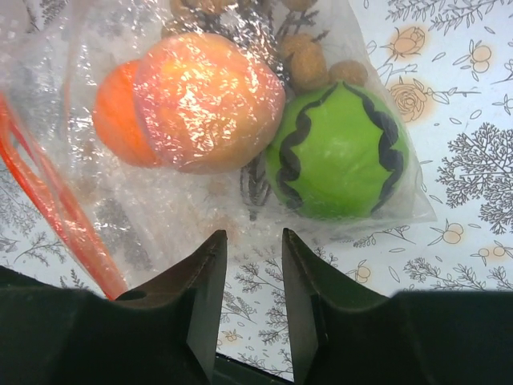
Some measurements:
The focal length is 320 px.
Which direction would be a mistaken instruction for sliding from the orange round fruit at pixel 211,100 over to the green ball in this image, right or left?
left

Suppose the gripper grabbed at its current spot and missed the green ball; from the camera's view, was the miss to the right or left of the green ball?
left

